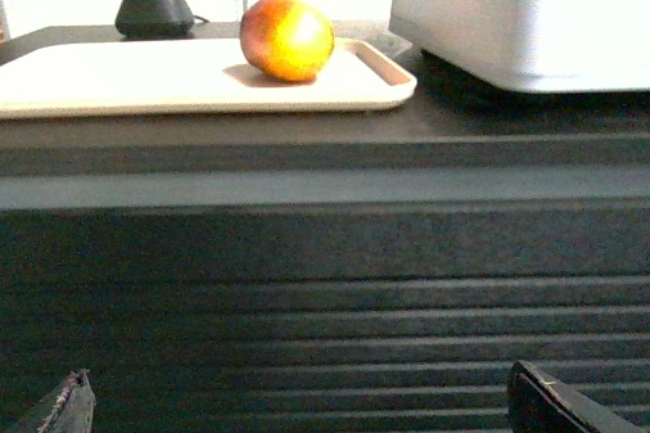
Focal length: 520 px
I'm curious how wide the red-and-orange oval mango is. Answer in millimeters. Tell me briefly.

The red-and-orange oval mango has a width of 74 mm.

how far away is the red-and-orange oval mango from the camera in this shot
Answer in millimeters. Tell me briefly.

The estimated depth of the red-and-orange oval mango from the camera is 361 mm.

